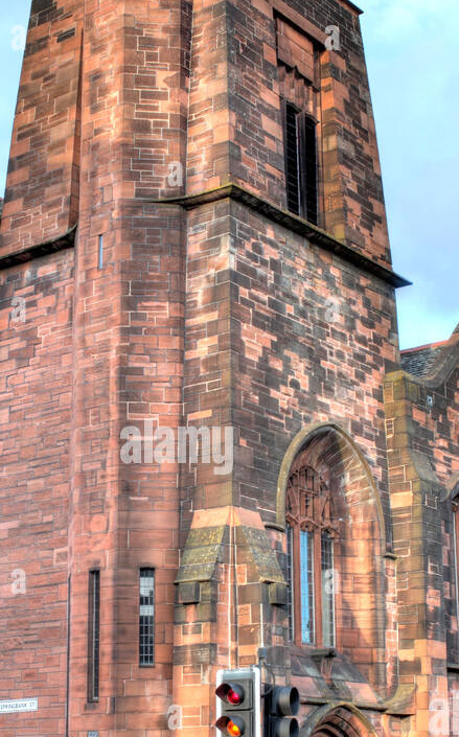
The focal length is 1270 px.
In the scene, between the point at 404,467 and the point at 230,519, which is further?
the point at 404,467

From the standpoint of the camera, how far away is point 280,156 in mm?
20806

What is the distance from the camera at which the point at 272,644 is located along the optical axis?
1677 cm

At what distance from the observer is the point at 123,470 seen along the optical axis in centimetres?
1773

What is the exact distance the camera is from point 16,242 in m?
21.1

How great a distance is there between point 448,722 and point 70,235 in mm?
9899

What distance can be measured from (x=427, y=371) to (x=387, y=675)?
632 cm

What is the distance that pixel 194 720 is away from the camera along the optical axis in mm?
16380

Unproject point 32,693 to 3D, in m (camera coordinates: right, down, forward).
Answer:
(-2.90, 4.80, 18.30)

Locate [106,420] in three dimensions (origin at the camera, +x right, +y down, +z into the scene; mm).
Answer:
(-1769, 747, 18145)

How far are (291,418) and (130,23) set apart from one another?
6.57m

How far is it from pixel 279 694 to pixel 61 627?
6.85 metres

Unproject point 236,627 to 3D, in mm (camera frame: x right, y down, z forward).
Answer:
(104, 3471, 16788)

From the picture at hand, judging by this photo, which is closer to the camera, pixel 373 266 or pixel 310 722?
pixel 310 722

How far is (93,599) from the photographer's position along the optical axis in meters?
17.4

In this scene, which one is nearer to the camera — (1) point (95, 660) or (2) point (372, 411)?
(1) point (95, 660)

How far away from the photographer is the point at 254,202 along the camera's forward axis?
19.3 m

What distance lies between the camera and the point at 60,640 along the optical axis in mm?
18231

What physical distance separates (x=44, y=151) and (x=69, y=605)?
7.77 metres

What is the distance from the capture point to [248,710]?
11.9 m

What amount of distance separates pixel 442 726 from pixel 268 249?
318 inches
